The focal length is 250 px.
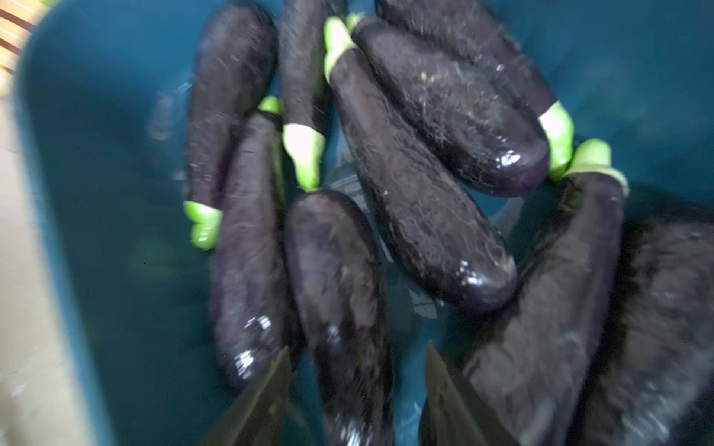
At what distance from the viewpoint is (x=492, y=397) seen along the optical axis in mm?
92

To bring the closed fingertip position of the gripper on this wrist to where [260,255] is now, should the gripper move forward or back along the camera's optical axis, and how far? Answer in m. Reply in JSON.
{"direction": "forward", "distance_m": 0.024}

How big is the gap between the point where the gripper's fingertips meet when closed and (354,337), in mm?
9

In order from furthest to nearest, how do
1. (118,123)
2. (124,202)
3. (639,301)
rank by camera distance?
(118,123) > (124,202) > (639,301)

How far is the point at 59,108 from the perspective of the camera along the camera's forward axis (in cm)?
13.1

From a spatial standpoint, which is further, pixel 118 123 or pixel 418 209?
pixel 118 123

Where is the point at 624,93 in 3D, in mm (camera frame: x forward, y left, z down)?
(109, -118, -53)

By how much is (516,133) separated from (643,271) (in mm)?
69

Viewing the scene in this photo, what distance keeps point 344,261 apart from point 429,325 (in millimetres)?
66

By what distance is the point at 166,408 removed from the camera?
9.5 cm

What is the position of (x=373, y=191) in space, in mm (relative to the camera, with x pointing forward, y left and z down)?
(121, -9, -14)

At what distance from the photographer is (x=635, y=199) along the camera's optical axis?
11.5 cm

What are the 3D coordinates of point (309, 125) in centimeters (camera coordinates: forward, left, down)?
(14.2, 2.6, -5.1)

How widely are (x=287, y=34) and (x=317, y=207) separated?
108 mm

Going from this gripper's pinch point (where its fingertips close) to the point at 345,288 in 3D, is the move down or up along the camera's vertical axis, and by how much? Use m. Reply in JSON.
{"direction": "up", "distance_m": 0.025}

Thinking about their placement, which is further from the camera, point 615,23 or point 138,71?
point 138,71

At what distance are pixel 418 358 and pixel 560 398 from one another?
6.0cm

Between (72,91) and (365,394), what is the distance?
0.22 m

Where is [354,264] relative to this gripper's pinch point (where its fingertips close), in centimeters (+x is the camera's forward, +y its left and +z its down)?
(1.2, 0.1, -3.4)

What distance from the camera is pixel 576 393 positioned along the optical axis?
0.300 feet

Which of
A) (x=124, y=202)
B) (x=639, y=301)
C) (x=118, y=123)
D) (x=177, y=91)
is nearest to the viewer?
(x=639, y=301)

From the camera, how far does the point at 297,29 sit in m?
0.15

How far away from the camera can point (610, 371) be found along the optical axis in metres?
0.09

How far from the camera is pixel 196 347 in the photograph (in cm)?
11.9

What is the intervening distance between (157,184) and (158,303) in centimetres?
7.9

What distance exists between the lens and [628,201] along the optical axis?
0.12 metres

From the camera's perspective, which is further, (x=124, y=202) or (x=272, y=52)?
(x=272, y=52)
